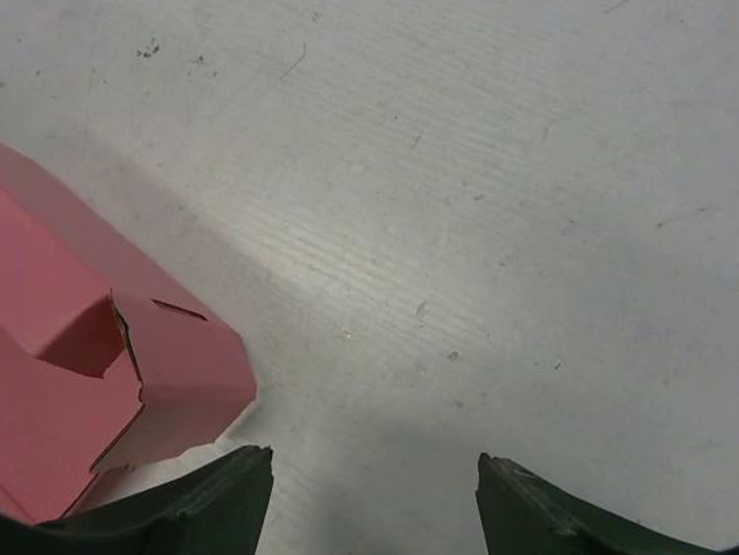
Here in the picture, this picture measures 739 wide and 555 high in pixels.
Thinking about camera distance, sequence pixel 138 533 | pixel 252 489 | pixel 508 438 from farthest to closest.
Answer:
pixel 508 438 → pixel 252 489 → pixel 138 533

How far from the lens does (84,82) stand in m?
0.241

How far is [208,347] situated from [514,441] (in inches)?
4.36

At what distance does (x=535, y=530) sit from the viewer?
3.70 inches

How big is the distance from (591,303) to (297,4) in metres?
0.182

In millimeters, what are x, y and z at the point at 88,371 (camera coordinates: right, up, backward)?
(-75, -25, -139)

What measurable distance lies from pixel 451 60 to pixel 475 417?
14.7 centimetres

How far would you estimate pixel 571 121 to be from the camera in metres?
0.208

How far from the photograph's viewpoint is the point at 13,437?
0.681ft

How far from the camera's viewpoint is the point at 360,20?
0.230 m

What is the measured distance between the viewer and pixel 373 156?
0.216 metres

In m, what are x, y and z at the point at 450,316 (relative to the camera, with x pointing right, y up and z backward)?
(0.031, -0.015, -0.198)

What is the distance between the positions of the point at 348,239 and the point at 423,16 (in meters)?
0.106

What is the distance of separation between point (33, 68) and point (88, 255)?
167 millimetres

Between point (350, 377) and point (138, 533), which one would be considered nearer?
point (138, 533)

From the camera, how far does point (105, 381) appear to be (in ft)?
0.681

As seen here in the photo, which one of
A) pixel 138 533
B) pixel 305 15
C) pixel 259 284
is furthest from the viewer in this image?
pixel 305 15

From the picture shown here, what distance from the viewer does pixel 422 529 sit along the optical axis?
0.604 ft

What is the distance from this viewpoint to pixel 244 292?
210 millimetres

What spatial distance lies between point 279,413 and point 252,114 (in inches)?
4.99

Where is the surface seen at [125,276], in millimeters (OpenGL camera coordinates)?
(-70, 0, -150)

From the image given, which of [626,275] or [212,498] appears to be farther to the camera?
[626,275]

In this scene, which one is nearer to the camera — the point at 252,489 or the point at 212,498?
the point at 212,498
